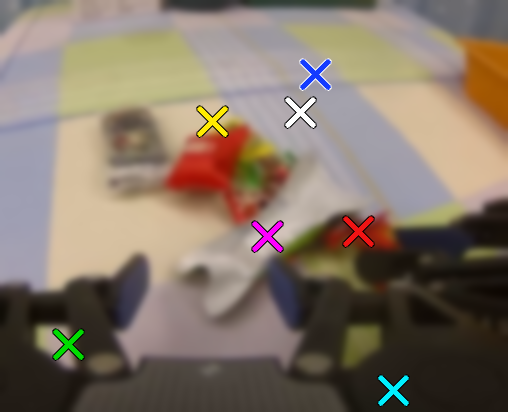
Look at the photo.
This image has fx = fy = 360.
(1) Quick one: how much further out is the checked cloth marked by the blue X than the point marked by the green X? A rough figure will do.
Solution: 22 centimeters farther.
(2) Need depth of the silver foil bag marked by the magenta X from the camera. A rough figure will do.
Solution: 19 centimeters from the camera.
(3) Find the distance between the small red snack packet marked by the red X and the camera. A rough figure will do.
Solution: Approximately 20 centimeters.
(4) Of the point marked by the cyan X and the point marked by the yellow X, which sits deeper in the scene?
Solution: It's the point marked by the yellow X.
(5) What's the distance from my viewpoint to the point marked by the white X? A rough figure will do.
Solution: 31 centimeters.
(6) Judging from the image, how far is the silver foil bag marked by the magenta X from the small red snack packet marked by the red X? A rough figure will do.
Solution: Around 6 centimeters.
